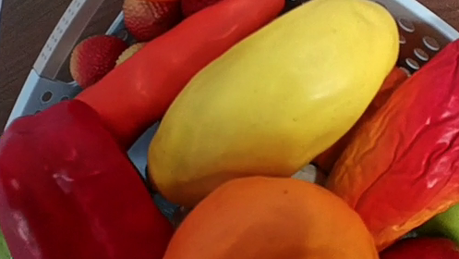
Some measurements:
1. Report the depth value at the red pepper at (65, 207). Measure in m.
0.081 m
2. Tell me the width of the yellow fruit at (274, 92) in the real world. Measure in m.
0.048 m
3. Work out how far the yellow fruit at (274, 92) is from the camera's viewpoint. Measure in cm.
9.6 cm
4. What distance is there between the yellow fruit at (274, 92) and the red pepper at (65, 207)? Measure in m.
0.077 m
